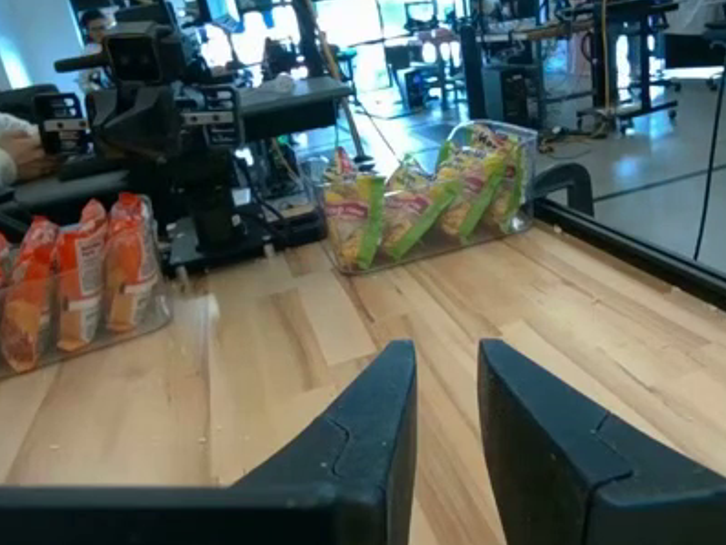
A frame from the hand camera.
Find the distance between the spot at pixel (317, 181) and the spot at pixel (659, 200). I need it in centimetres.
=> About 304.8cm apart.
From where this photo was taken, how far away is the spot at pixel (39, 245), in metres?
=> Estimated at 0.569m.
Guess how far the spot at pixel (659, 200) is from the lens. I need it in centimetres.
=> Maybe 316.3cm.
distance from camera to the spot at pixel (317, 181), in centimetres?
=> Roughly 64.4cm.
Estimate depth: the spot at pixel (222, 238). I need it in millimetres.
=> Roughly 756mm.
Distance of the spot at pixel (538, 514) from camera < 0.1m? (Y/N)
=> Y.
